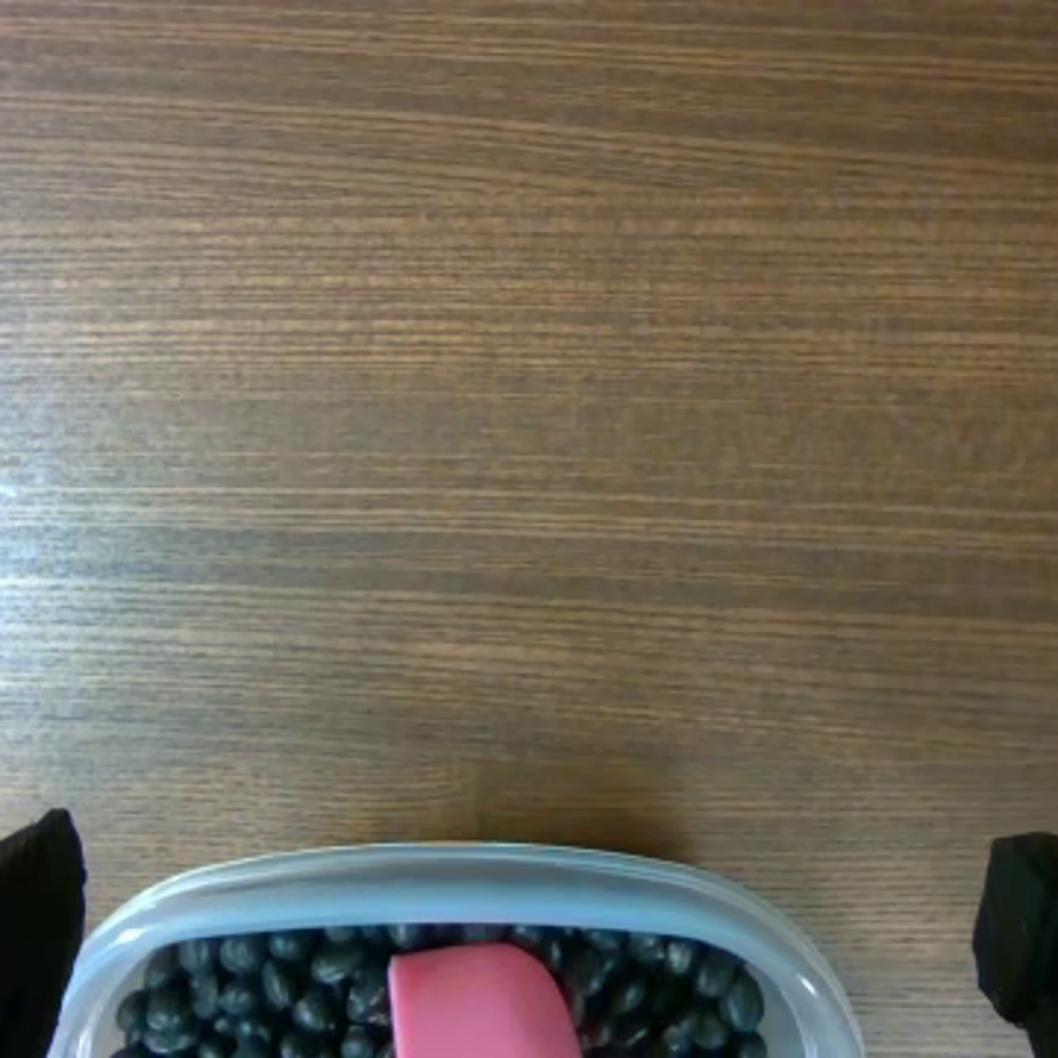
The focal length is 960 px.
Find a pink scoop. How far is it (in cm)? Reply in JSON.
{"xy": [480, 1009], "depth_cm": 18.8}
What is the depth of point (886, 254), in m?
0.246
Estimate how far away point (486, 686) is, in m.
0.249
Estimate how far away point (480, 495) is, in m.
0.249
